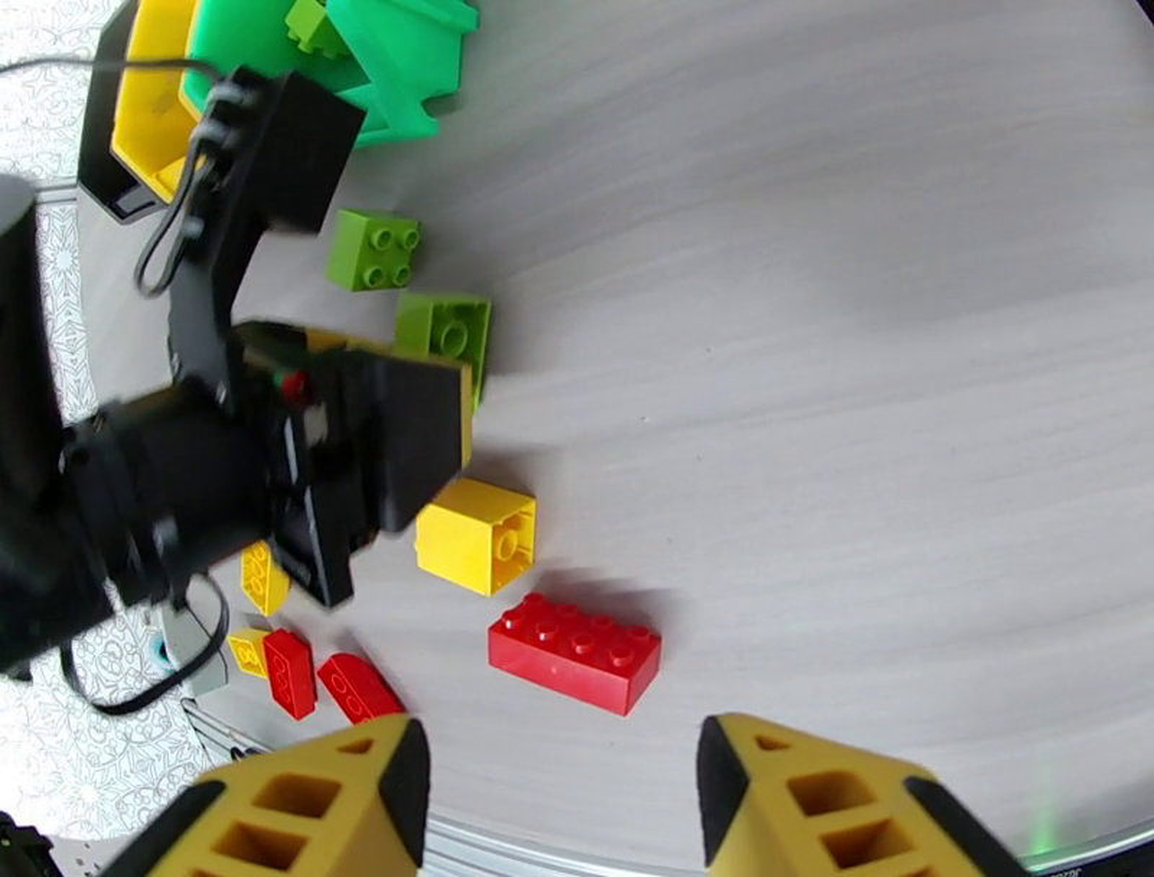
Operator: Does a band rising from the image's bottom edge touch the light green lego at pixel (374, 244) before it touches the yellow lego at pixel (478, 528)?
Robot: no
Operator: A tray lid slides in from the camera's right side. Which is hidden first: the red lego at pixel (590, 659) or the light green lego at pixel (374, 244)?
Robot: the red lego
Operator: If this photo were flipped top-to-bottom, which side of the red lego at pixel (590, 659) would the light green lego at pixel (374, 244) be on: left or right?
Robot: left
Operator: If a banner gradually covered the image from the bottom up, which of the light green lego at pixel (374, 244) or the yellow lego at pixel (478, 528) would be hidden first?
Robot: the yellow lego
